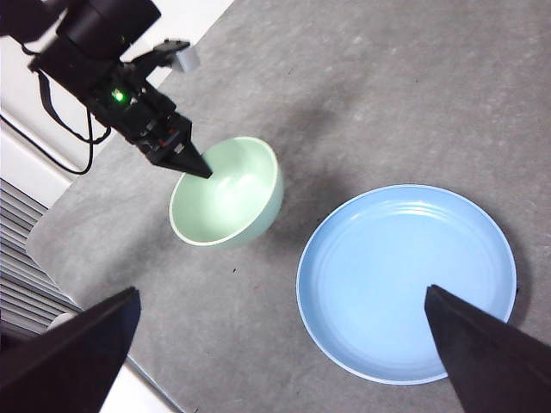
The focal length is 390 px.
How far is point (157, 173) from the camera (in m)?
0.664
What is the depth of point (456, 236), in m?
0.379
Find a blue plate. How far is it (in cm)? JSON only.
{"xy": [399, 240], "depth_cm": 40.2}
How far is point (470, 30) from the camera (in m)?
0.534
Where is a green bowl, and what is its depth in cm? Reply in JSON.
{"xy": [225, 210], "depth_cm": 45.9}
